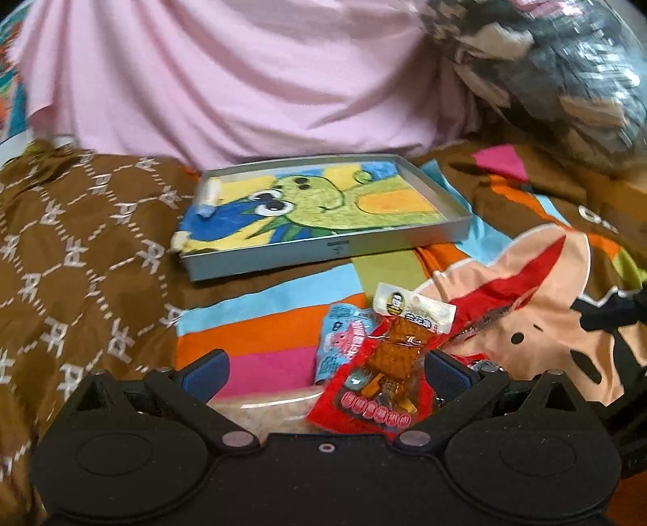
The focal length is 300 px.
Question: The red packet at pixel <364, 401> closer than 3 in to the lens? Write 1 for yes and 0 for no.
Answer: 0

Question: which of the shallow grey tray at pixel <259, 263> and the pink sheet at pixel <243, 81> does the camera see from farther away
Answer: The pink sheet

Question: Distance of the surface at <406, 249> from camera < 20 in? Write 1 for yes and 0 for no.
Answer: 1

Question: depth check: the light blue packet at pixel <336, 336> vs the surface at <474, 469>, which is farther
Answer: The light blue packet at pixel <336, 336>

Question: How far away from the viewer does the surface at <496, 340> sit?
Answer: About 10.3 in

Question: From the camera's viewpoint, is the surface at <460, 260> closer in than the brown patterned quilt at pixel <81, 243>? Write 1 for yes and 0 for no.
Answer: 0

